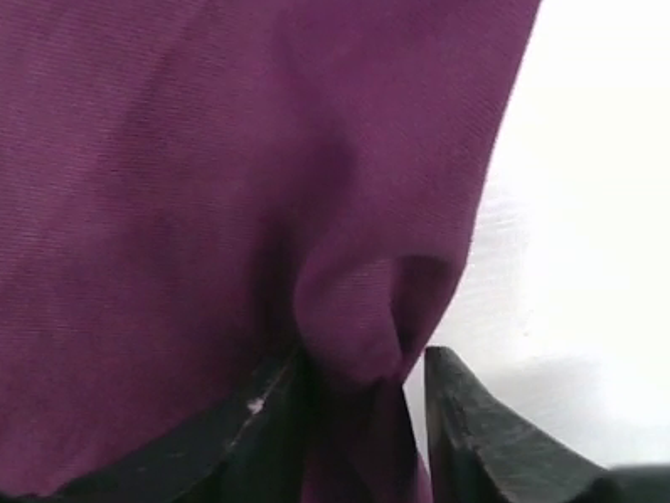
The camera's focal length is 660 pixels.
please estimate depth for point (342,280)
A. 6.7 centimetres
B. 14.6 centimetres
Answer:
B.
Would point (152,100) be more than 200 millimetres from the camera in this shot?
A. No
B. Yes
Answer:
A.
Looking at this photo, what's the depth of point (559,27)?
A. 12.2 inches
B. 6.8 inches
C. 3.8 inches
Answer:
B.
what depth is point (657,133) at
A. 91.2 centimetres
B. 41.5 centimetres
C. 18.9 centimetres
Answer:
C.
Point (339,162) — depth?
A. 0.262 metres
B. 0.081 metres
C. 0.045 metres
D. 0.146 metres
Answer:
D.
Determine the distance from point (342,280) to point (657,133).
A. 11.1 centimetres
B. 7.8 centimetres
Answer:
A.
